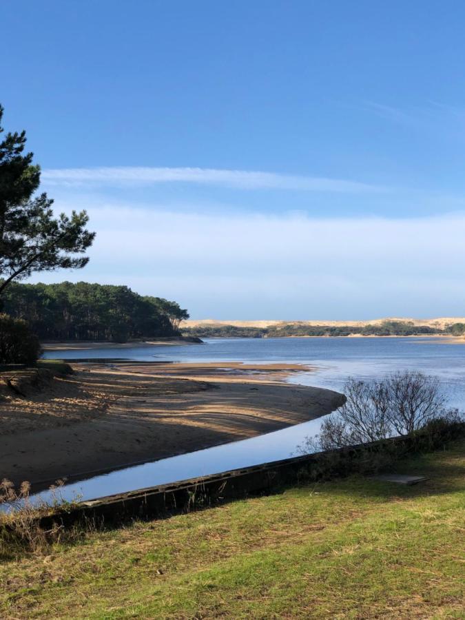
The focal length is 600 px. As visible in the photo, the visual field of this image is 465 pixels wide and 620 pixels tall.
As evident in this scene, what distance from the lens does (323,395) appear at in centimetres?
3030

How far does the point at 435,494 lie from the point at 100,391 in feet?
57.7

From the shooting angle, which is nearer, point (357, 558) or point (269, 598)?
point (269, 598)

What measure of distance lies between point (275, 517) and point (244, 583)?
292 centimetres

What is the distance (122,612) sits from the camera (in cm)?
491

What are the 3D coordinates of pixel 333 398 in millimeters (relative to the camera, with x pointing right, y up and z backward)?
(4990, -4392, -29750)

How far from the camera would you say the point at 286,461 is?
1119 centimetres

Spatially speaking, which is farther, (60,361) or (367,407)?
(60,361)

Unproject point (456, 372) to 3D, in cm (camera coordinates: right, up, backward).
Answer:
(1798, -501, -4816)

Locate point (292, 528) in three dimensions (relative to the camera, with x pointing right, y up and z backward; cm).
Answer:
(77, -282, -773)

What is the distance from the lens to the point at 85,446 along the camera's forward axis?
15688 mm

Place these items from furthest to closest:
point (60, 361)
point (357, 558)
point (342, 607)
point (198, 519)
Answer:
point (60, 361), point (198, 519), point (357, 558), point (342, 607)

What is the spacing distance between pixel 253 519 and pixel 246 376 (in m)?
33.2

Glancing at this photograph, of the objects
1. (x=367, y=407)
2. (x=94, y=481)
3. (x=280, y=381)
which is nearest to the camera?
(x=94, y=481)

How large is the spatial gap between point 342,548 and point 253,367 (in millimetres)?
46750

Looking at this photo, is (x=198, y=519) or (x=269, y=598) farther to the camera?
(x=198, y=519)

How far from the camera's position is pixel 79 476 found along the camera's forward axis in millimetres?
13805

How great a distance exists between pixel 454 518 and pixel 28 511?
5.38 metres

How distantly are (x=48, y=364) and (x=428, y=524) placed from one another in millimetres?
23426

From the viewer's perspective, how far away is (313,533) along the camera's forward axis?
7.39 m

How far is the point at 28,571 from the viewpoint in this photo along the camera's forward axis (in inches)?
247

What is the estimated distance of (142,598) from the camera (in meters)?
5.19

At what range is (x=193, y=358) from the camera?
237ft
